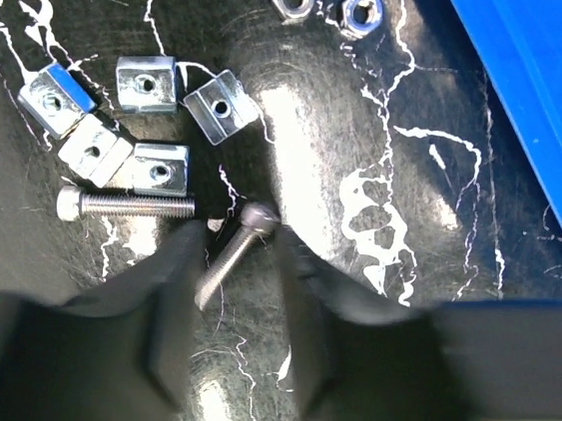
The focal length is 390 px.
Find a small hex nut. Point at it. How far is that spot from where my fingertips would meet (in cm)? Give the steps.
Where the fingertips would meet: pixel (239, 235), depth ≈ 14.9 cm
Small hex nut: pixel (365, 4), depth ≈ 13.3 cm
Ahead = object depth - fingertip depth = 13.3 - 14.9 = -1.6 cm
Right of the fingertips ≈ 4.4 cm
Down from the fingertips ≈ -8.2 cm
Distance = √(ahead² + right² + down²) = √((-1.6)² + 4.4² + (-8.2)²) = 9.4 cm
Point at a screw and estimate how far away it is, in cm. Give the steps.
Pixel: (75, 204)
Opposite edges: (57, 203), (194, 203)
Size in the image = 194 - 57 = 137 px
Physical size ≈ 5.0 cm
Depth = focal length · physical size / size in the image = 390 · 5.0 / 137 = 14.2 cm
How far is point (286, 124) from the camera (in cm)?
14.4
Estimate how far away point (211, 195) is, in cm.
14.9
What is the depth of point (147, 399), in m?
0.069
